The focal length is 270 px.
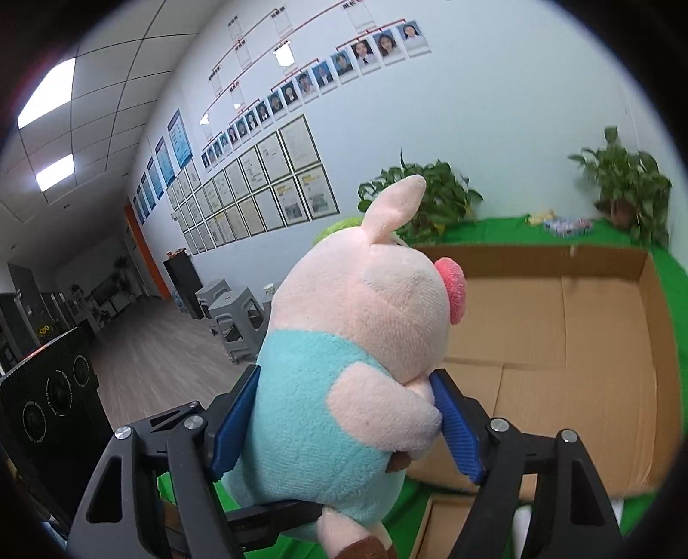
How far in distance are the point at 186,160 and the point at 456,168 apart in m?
2.045

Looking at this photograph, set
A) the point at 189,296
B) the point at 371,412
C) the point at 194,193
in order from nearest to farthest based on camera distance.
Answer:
the point at 371,412 < the point at 194,193 < the point at 189,296

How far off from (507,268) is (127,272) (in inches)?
268.15

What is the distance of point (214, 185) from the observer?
1.663 metres

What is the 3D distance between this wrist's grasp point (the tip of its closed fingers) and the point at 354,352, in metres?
0.040

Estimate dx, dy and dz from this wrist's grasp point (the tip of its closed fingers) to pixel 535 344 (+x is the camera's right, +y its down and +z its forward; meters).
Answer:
(0.231, 0.024, 0.130)

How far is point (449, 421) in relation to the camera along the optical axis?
0.084m

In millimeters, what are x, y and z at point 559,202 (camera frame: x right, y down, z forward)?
(824, -359, 726)

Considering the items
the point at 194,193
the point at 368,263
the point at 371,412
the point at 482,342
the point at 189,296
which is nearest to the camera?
the point at 371,412

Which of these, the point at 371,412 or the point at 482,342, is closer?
the point at 371,412

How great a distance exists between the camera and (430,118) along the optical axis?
32.06 inches

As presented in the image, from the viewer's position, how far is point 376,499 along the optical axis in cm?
8.0

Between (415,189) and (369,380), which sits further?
(415,189)

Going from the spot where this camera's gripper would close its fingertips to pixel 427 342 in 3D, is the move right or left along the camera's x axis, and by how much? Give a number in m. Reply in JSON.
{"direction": "right", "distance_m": 0.030}

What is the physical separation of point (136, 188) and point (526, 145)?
173.49 inches

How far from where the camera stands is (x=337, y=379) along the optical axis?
8.5 centimetres

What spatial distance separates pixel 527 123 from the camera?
62.3cm

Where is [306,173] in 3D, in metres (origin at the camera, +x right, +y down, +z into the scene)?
(-0.205, -0.617, 1.234)

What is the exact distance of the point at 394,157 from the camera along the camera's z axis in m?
0.983

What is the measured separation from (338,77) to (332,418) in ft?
4.120

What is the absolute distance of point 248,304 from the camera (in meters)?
1.653

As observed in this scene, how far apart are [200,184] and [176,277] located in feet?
4.069

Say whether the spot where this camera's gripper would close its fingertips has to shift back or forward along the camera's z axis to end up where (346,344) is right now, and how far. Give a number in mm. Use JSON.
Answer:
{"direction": "back", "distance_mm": 35}

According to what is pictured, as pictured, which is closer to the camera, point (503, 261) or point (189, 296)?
point (503, 261)

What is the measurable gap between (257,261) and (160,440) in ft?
6.283

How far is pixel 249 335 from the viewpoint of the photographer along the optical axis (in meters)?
1.607

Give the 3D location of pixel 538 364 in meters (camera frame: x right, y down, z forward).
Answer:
(0.225, 0.081, 0.242)
